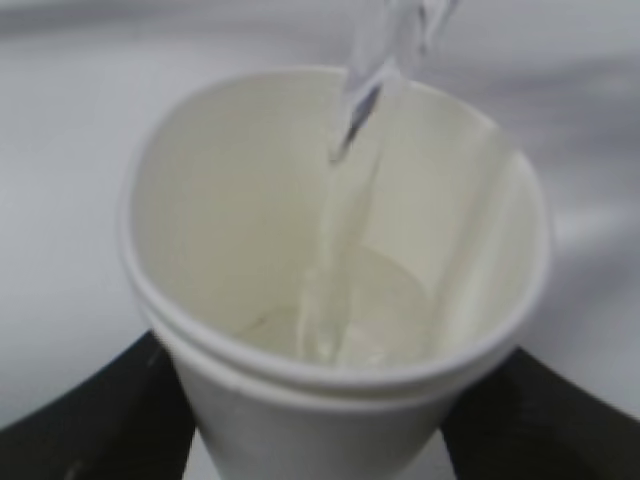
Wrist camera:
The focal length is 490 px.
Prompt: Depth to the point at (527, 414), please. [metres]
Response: 0.071 m

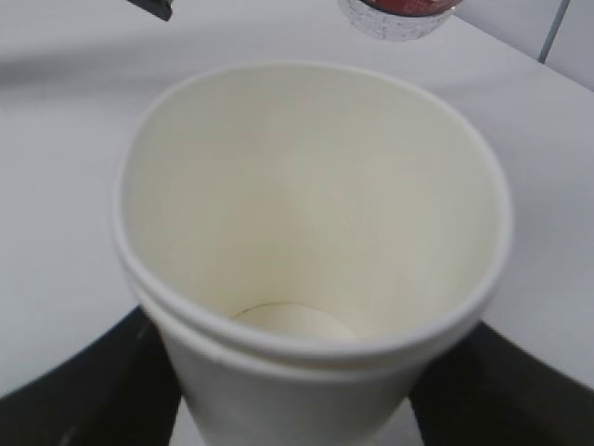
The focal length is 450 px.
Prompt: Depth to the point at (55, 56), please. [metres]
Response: 0.418 m

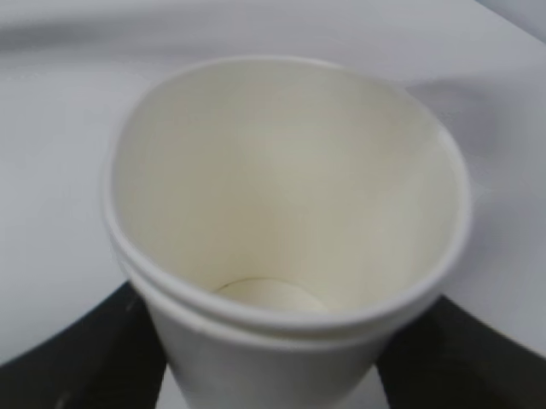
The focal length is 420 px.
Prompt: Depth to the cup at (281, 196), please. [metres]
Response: 0.130 m

